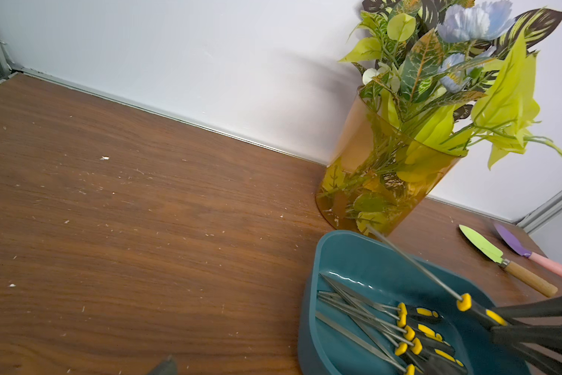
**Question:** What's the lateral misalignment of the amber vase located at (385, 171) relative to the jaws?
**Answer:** It's 116 mm to the right.

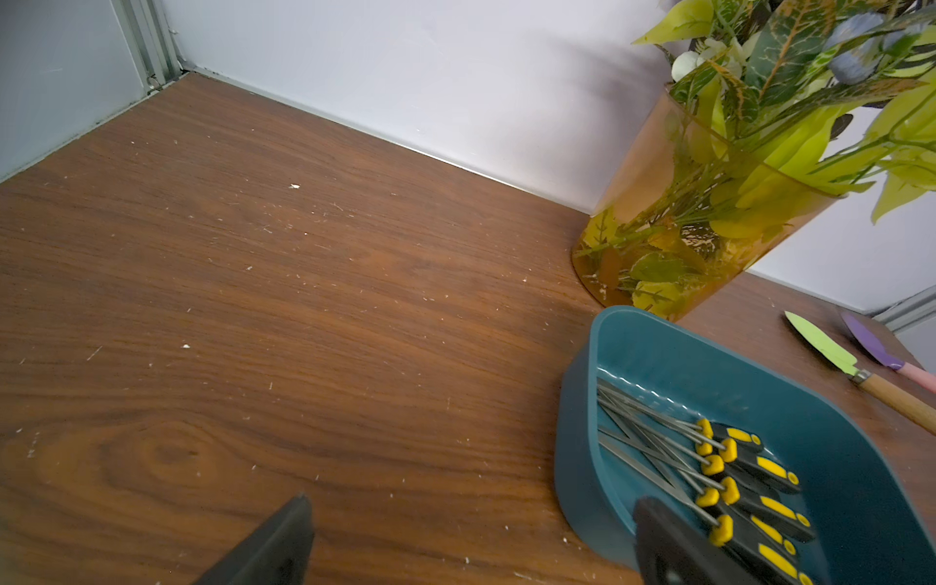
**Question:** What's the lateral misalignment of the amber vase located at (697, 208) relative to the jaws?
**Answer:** It's 195 mm to the right.

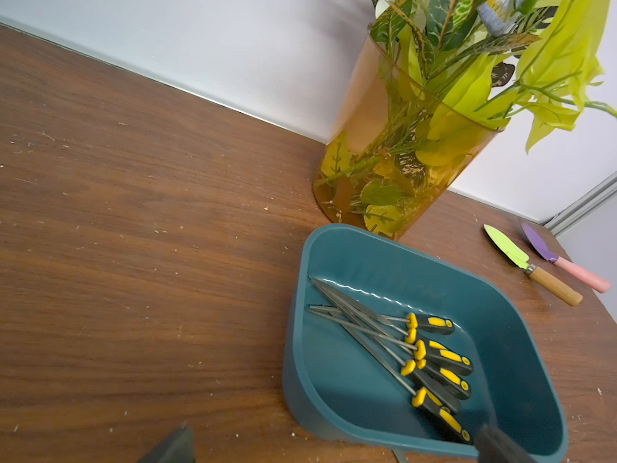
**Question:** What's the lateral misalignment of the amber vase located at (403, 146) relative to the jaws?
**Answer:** It's 74 mm to the right.

